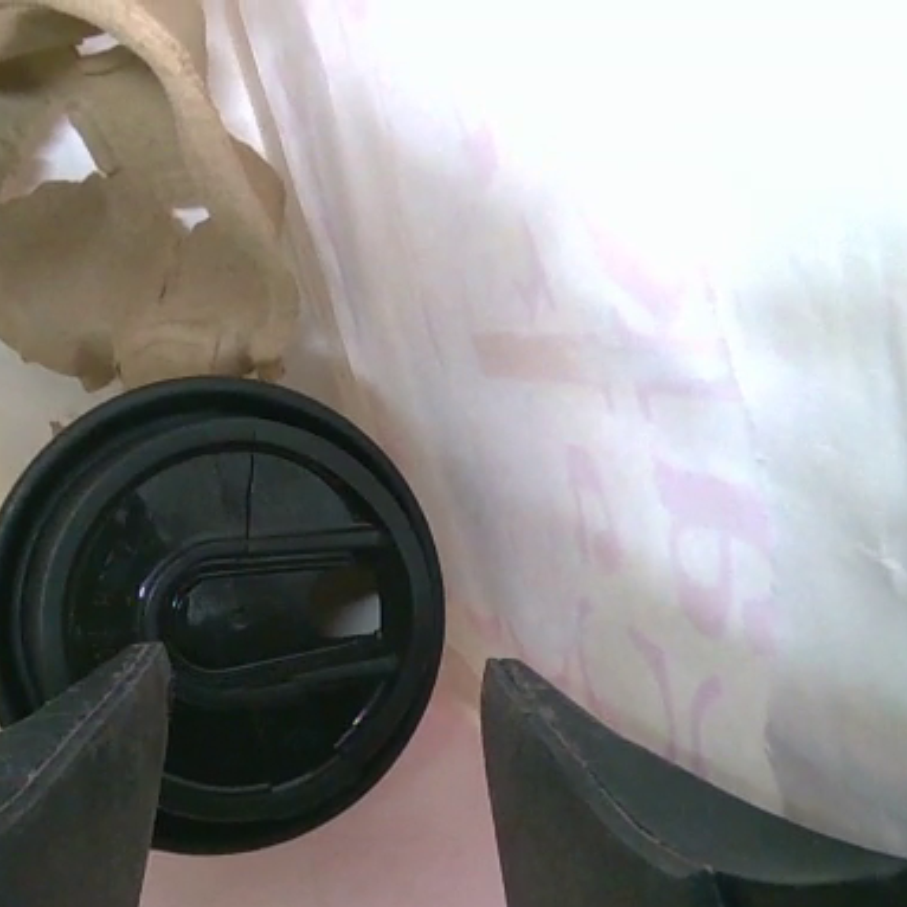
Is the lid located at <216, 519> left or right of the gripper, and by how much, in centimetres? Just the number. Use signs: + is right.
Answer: -2.0
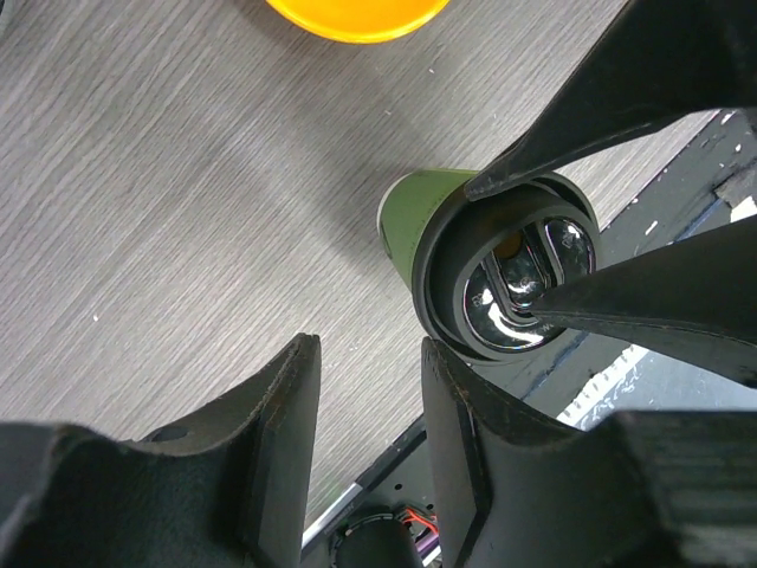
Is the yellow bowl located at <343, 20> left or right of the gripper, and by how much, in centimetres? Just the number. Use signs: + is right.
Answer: -1.1
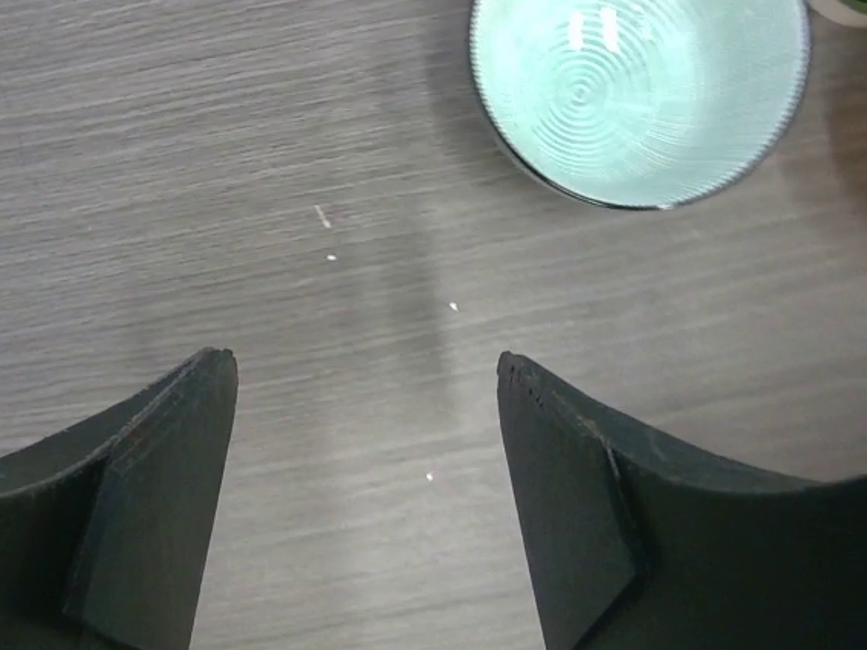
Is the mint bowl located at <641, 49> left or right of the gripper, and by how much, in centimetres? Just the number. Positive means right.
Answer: +10.9
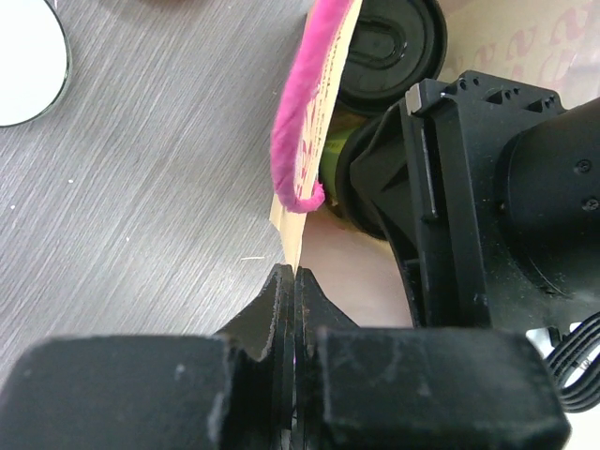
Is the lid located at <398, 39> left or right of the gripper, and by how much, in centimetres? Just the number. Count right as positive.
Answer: +6.8
